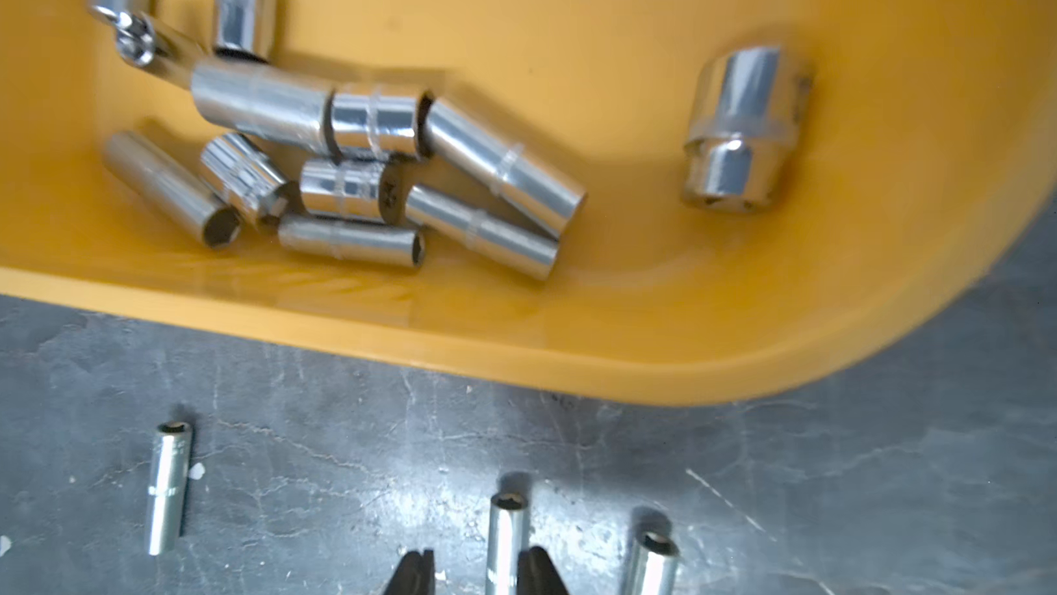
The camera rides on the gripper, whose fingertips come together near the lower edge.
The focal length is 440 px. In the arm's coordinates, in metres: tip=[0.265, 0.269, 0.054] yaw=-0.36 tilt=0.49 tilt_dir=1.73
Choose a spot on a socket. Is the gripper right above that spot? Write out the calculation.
Socket: at (503, 539)
Going straight down, the gripper lands at: (509, 493)
Offset right in the image ≈ -0.001 m
Offset up in the image ≈ -0.011 m
Image right, in the arm's axes = (cos(yaw), sin(yaw)) = (cos(-0.36), sin(-0.36)) = (0.936, -0.352)
Image up, in the arm's axes = (-sin(yaw), cos(yaw)) = (0.352, 0.936)
Move = offset right × image right + offset up × image up = -0.001 × (0.936, -0.352) + (-0.011) × (0.352, 0.936) = (-0.005, -0.010) m
Target = tip + move = (0.265, 0.269) + (-0.005, -0.010) = (0.260, 0.259) m
Length of the move = √((-0.005)² + (-0.010)²) = 0.011 m
Lined up (within 0.02 m)? 0.011 < 0.02, so yes
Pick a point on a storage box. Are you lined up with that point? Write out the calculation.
Storage box: at (469, 345)
Going straight down, the gripper lands at: (509, 493)
Offset right in the image ≈ 0.005 m (measured in the arm's xy plane; from this camera angle, the point appears left of the landing spot)
Offset up in the image ≈ 0.048 m
Image right, in the arm's axes = (cos(yaw), sin(yaw)) = (cos(-0.36), sin(-0.36)) = (0.936, -0.352)
Image up, in the arm's axes = (-sin(yaw), cos(yaw)) = (0.352, 0.936)
Move = offset right × image right + offset up × image up = 0.005 × (0.936, -0.352) + 0.048 × (0.352, 0.936) = (0.022, 0.043) m
Target = tip + move = (0.265, 0.269) + (0.022, 0.043) = (0.287, 0.312) m
Length of the move = √(0.022² + 0.043²) = 0.048 m
Lined up (within 0.02 m)? 0.048 ≥ 0.02, so no
